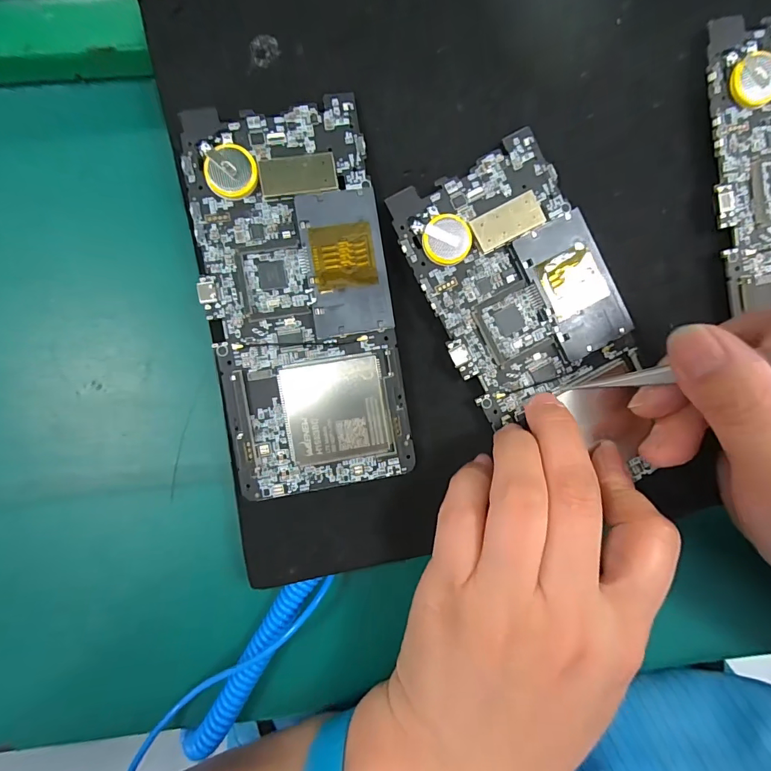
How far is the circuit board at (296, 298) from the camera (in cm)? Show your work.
Endpoints: (258, 113), (317, 491)
Actual span ≈ 15.4 cm
Span in the image = sqrt((317 - 258)^2 + (491 - 113)^2) = 383 px
Focal length ≈ 420 px
Depth = focal length * actual span / span in the image = 420 * 15.4 / 383 = 16.9 cm
